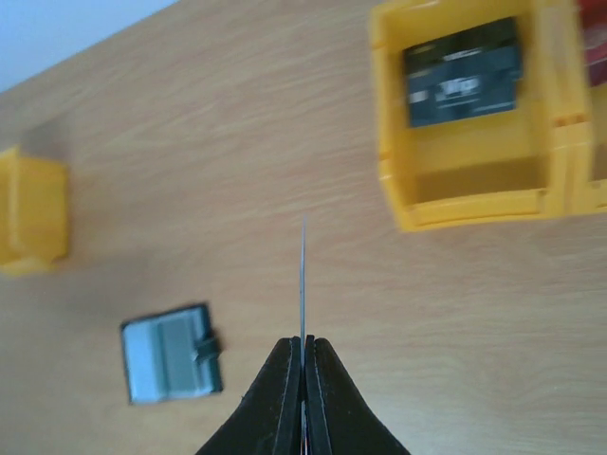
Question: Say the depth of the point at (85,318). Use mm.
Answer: approx. 543 millimeters

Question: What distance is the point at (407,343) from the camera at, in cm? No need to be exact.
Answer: approx. 34 centimeters

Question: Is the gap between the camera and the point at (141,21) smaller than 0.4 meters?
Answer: no

